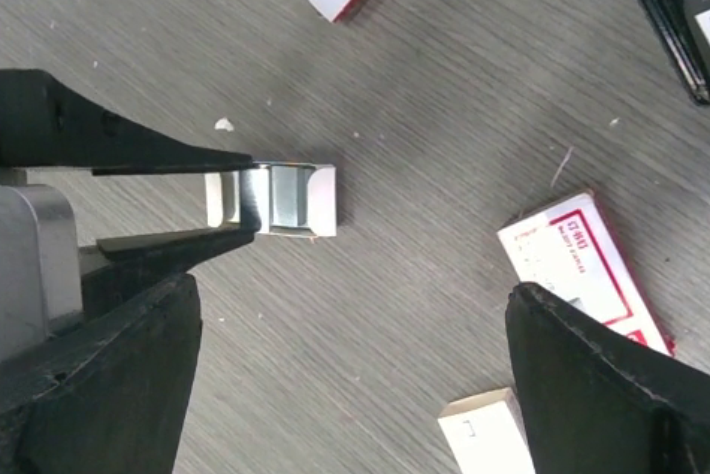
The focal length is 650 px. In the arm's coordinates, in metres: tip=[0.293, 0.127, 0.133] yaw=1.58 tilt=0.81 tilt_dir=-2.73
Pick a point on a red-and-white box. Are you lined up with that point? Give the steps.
Red-and-white box: at (559, 244)
Where the gripper would land if lowered straight down: (472, 220)
Gap right in the image ≈ 0.036 m
Gap up in the image ≈ -0.004 m
Image right, in the arm's axes = (cos(yaw), sin(yaw)) = (cos(1.58), sin(1.58)) = (-0.009, 1.000)
Image up, in the arm's axes = (-sin(yaw), cos(yaw)) = (-1.000, -0.009)
Move = gap right × image right + gap up × image up = 0.036 × (-0.009, 1.000) + (-0.004) × (-1.000, -0.009) = (0.004, 0.036) m
New position = tip + move = (0.293, 0.127) + (0.004, 0.036) = (0.297, 0.163) m
Length of the move = √(0.004² + 0.036²) = 0.036 m
Lined up (within 0.02 m)? 0.036 ≥ 0.02, so no
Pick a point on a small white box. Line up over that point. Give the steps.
Small white box: at (480, 420)
Where the gripper would land if lowered straight down: (472, 220)
Gap right in the image ≈ 0.007 m
Gap up in the image ≈ -0.078 m
Image right, in the arm's axes = (cos(yaw), sin(yaw)) = (cos(1.58), sin(1.58)) = (-0.009, 1.000)
Image up, in the arm's axes = (-sin(yaw), cos(yaw)) = (-1.000, -0.009)
Move = gap right × image right + gap up × image up = 0.007 × (-0.009, 1.000) + (-0.078) × (-1.000, -0.009) = (0.078, 0.008) m
New position = tip + move = (0.293, 0.127) + (0.078, 0.008) = (0.371, 0.135) m
Length of the move = √(0.078² + 0.008²) = 0.078 m
Lined up before moving (within 0.02 m)? 0.078 ≥ 0.02, so no
